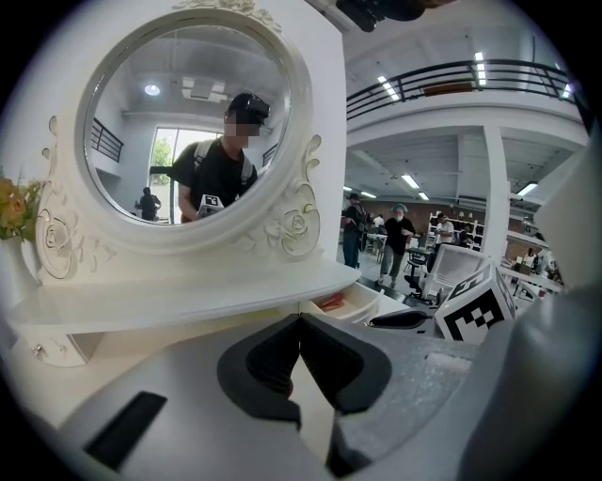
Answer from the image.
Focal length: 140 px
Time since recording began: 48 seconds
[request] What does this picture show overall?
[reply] A gripper is in front of a white, ornately carved dressing table whose round mirror reflects a person in a black cap, with people in a large bright room behind.
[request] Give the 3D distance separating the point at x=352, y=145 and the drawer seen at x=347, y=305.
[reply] 285.5 centimeters
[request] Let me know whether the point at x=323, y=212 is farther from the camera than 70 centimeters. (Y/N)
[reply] N
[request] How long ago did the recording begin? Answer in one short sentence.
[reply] The recording began 48 seconds ago.
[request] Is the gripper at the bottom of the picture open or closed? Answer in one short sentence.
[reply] The gripper is closed, with its tips touching.
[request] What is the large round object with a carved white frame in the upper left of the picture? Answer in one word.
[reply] Mirror
